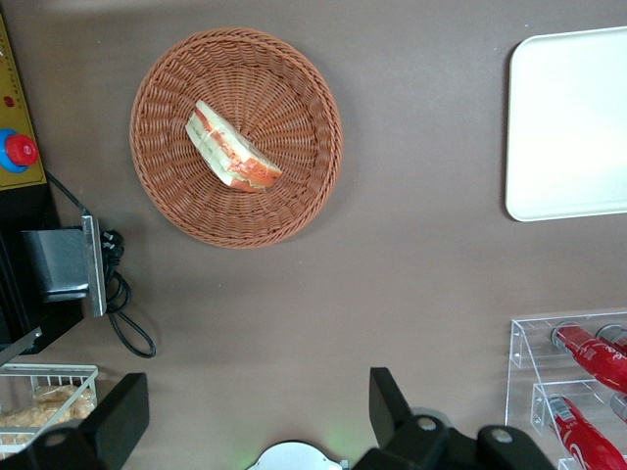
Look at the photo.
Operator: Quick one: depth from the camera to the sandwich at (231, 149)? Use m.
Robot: Approximately 0.469m.
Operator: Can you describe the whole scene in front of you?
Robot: I'm looking down at a gray surface with a sandwich in a round woven basket near the top and a white tray to its right. A clear holder with red drink containers is at the lower right, and a white wire basket with wrapped food is at the lower left. At the left edge there's a black machine with a yellow panel, a red button and a black cable, and dark gripper parts show along the bottom.
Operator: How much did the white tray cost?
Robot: Can't tell from the photo.
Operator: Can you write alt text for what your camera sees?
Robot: Overhead view of a gray work surface with a sandwich in a round wicker basket, a white tray, red drinks in a clear holder and a machine with a red button.
